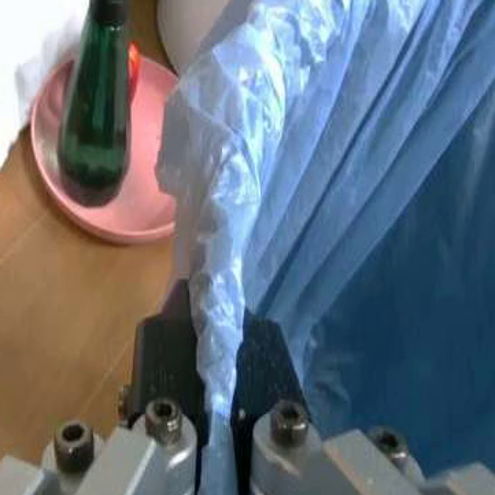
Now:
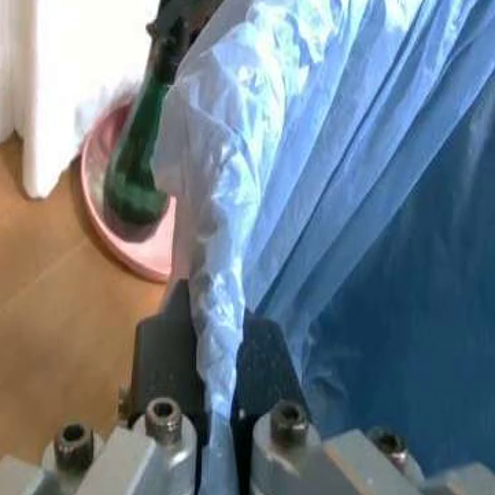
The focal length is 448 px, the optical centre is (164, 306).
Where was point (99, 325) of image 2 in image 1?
[67, 303]
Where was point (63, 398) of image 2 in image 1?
[36, 387]
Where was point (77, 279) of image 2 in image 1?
[39, 257]
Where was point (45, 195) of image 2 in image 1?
out of view
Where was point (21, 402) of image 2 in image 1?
out of view
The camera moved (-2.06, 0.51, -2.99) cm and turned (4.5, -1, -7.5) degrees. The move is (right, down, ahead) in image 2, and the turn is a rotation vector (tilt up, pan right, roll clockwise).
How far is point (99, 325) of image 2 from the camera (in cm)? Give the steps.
Match in image 1: (67, 303)
Lens distortion: small
Corrected for the turn = (67, 303) rotated by (-4.5, 1, 7.5) degrees = (74, 326)
Shift in x = 74 - 99 = -25 px
Pixels from centre = 74 - 164 = -90 px
Depth = (focal length * move right - pixels from centre * move ahead) / shift = (448 * (-2.06) - (-90) * (-2.99)) / (-25) = (-922.88 - 269.1) / (-25) = -1191.98 / (-25) = 47.7 cm
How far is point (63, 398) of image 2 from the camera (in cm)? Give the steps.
Match in image 1: (36, 387)
Lens distortion: small, but non-square pixels can throw off triangulation
Estimated depth ≈ 44.1 cm
